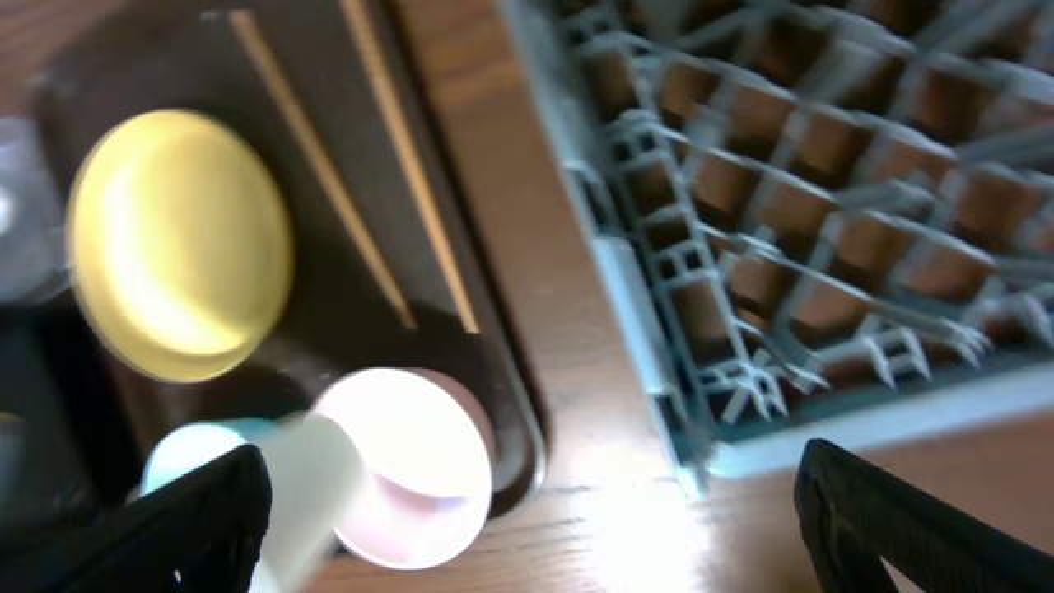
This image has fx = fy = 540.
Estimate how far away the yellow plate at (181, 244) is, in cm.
37.2
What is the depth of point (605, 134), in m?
0.28
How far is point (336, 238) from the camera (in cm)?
35.0
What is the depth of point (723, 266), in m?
0.28
